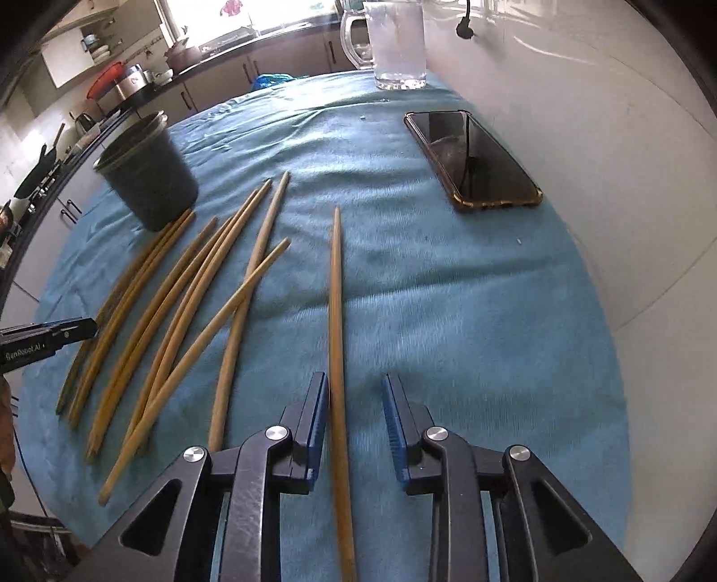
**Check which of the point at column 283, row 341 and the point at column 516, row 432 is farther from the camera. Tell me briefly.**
The point at column 283, row 341 is deeper.

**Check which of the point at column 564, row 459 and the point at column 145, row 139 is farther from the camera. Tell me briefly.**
The point at column 145, row 139 is deeper.

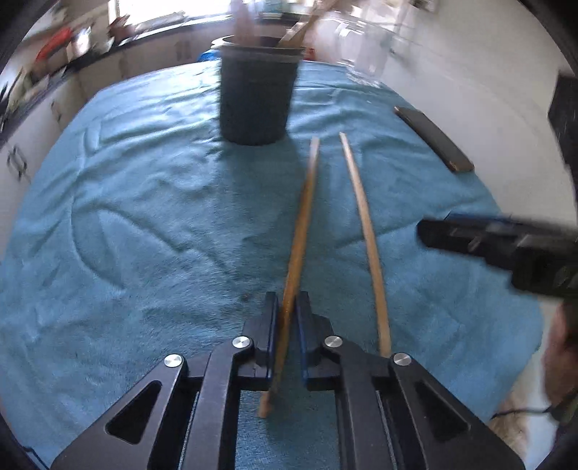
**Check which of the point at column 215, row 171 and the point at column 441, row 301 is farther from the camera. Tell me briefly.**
The point at column 215, row 171 is deeper.

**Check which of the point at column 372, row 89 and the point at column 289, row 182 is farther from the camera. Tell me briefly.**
The point at column 372, row 89 is deeper.

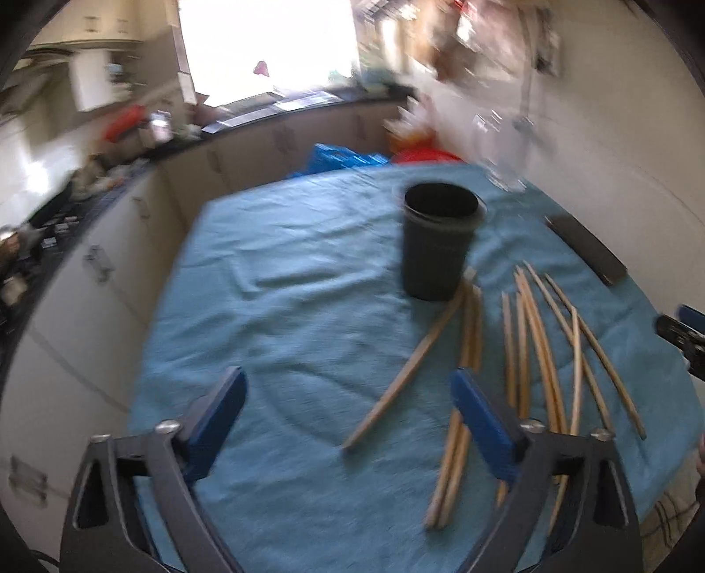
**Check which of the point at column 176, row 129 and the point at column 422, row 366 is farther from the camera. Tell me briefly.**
The point at column 176, row 129 is deeper.

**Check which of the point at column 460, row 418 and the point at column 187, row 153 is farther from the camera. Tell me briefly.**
The point at column 187, row 153 is deeper.

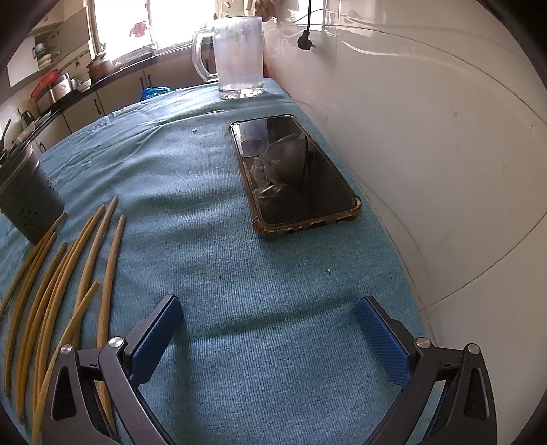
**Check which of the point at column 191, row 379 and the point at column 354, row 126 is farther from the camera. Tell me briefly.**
The point at column 354, row 126 is deeper.

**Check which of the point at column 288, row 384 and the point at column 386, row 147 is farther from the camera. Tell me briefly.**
The point at column 386, row 147 is deeper.

